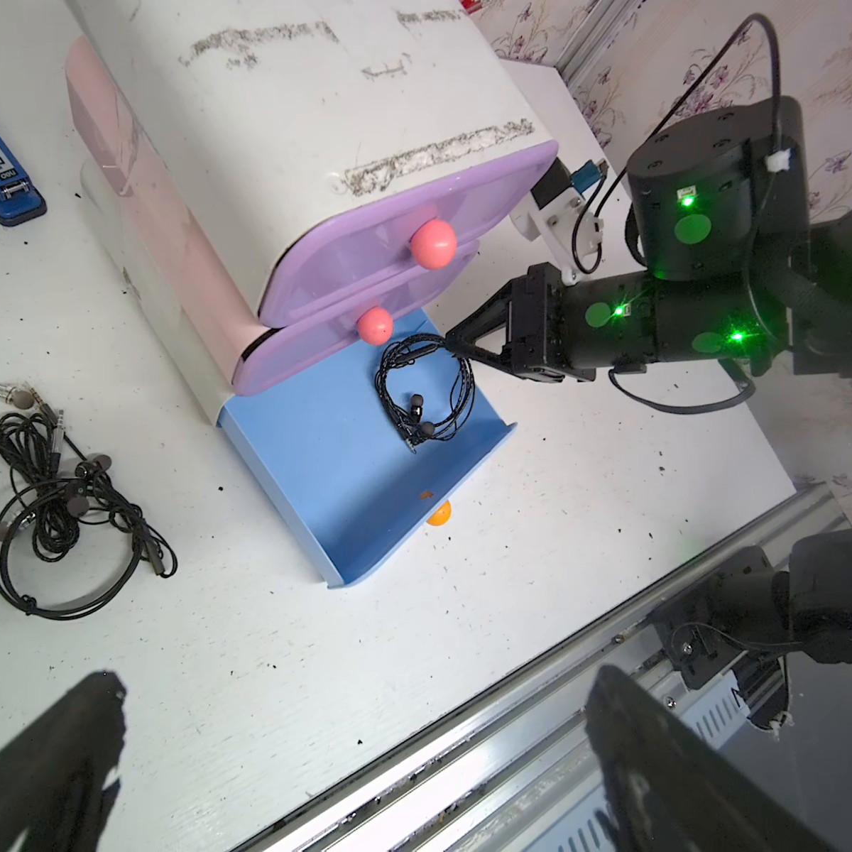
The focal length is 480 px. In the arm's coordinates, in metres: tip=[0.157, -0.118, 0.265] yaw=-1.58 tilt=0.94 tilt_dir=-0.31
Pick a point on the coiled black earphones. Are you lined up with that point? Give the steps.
Coiled black earphones: pixel (419, 392)
Where the gripper would land, going straight down: (208, 658)
Error right in the image ~ 0.162 m
Error up in the image ~ 0.207 m
Image right, in the arm's axes = (cos(yaw), sin(yaw)) = (cos(-1.58), sin(-1.58)) = (-0.009, -1.000)
Image up, in the arm's axes = (-sin(yaw), cos(yaw)) = (1.000, -0.009)
Move = error right * image right + error up * image up = 0.162 * (-0.009, -1.000) + 0.207 * (1.000, -0.009) = (0.206, -0.164) m
Target = tip + move = (0.157, -0.118) + (0.206, -0.164) = (0.363, -0.282) m
Length of the move = sqrt(0.206**2 + (-0.164)**2) = 0.263 m
Lined up (within 0.02 m)? 0.263 >= 0.02, so no
